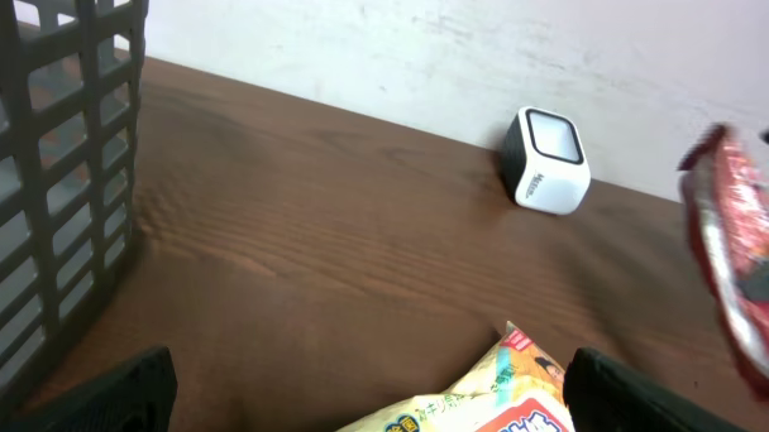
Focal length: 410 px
- need to line up on the yellow snack bag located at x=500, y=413, how much each way
Use cm. Just the number. Use signs: + is right and up.
= (7.3, -11.8)
- In gripper-forward terms, how far away is the yellow snack bag from the tips? Use cm. Just the number.
= 8.4
